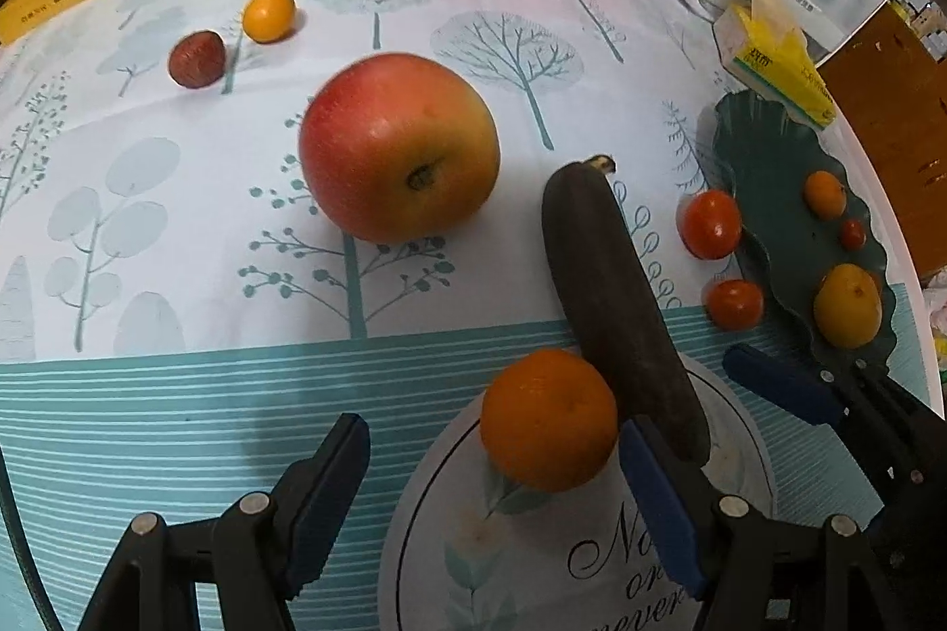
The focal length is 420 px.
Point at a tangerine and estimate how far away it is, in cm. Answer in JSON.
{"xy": [550, 418], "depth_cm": 11.8}
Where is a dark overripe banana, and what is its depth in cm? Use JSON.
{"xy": [617, 304], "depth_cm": 14.4}
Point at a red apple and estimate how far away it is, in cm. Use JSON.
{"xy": [398, 145], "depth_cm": 11.2}
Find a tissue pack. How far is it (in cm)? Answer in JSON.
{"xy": [779, 57], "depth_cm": 26.4}
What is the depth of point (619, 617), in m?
0.136
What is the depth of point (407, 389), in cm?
14.5
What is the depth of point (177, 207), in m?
0.138
